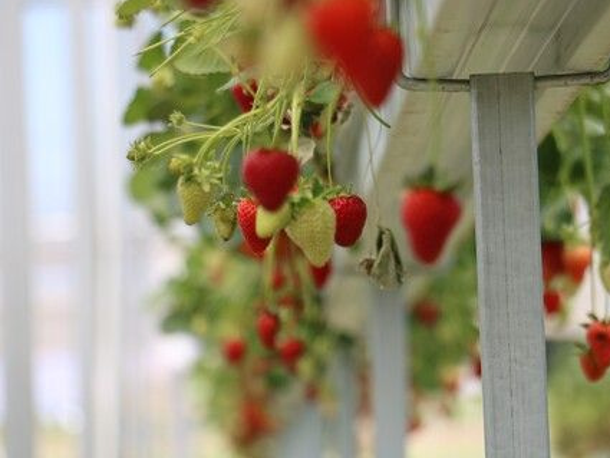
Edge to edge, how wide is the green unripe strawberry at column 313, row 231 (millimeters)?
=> 24 millimeters
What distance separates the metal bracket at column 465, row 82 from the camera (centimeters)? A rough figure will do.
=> 129 centimeters
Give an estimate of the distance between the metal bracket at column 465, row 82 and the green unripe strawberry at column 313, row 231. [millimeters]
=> 136 millimeters
